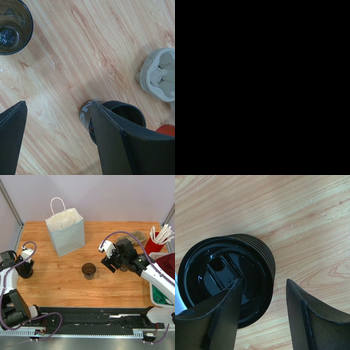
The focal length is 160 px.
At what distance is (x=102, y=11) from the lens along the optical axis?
0.36 metres

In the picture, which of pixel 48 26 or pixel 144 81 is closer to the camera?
pixel 48 26

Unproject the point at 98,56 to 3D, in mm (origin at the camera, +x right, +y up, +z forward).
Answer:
(23, 71, 371)

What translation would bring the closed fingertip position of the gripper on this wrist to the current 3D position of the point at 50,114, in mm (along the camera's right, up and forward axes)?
(-55, -43, 190)

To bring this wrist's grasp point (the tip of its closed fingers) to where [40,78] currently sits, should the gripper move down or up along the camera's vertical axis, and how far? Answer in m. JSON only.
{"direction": "up", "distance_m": 0.036}

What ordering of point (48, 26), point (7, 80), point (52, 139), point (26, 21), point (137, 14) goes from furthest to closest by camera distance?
point (137, 14) > point (52, 139) > point (48, 26) > point (7, 80) > point (26, 21)

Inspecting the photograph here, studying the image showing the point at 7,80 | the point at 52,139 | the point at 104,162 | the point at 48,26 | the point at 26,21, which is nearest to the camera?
the point at 104,162

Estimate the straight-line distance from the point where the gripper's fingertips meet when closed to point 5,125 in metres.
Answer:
0.07

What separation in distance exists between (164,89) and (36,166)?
343 mm

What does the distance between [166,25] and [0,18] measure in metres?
0.40

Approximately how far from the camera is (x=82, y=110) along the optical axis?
330 millimetres

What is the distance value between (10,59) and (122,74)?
259 millimetres

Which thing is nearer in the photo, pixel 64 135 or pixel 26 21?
pixel 26 21

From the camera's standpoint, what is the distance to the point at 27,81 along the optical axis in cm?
31.1

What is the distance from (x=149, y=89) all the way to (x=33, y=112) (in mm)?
252

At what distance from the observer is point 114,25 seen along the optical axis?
38.0 centimetres

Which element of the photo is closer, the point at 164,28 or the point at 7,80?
the point at 7,80

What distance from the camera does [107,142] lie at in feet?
0.34

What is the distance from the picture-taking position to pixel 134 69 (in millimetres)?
414

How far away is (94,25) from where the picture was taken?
0.36 meters

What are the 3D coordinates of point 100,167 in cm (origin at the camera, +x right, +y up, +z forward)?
(2.9, -19.9, 40.0)

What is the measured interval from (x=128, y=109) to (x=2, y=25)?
275 millimetres

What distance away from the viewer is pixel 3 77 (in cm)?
29.1

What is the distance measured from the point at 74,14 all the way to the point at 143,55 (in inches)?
7.84

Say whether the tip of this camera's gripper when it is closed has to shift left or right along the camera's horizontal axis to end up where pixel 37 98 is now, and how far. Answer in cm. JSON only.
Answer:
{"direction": "left", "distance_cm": 7.9}

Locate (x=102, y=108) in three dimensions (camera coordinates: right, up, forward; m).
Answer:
(0.011, -0.016, 0.124)

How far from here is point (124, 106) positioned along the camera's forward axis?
0.875ft
